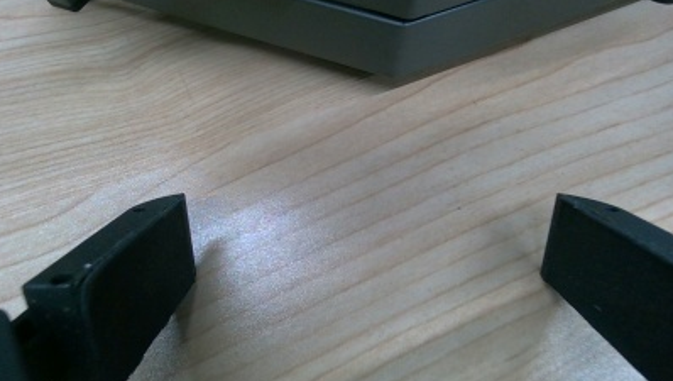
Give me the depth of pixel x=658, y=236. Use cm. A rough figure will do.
About 6 cm.
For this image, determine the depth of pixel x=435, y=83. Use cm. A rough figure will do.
About 13 cm.
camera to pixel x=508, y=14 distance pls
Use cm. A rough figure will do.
About 11 cm.
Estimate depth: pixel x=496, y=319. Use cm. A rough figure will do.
About 9 cm.
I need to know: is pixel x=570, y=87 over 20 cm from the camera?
No.
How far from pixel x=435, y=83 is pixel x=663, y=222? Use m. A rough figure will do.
About 0.08 m.
